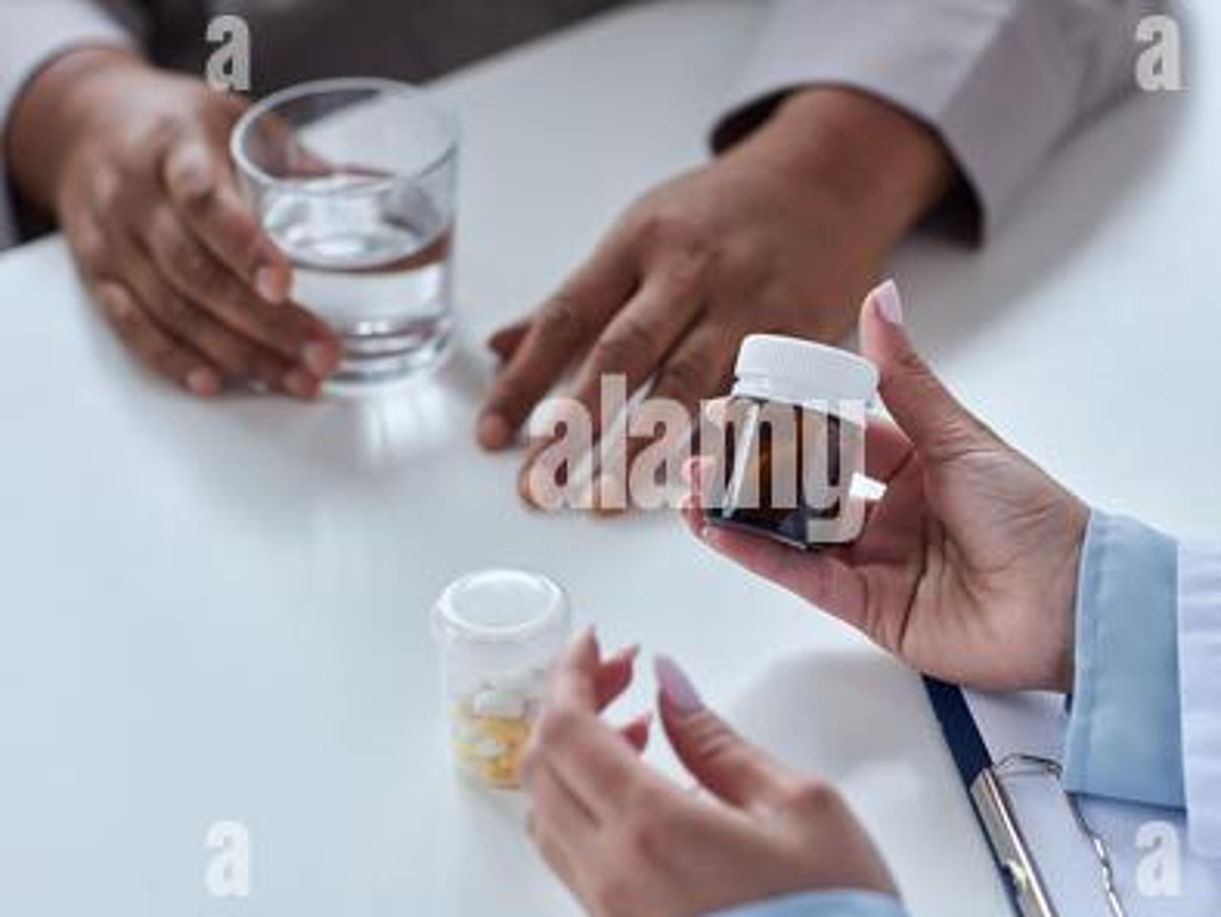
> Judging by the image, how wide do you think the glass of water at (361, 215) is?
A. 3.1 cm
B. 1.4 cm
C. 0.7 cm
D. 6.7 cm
D
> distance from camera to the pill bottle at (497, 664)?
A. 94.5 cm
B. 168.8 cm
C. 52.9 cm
A
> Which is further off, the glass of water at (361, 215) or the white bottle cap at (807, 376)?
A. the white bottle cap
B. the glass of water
B
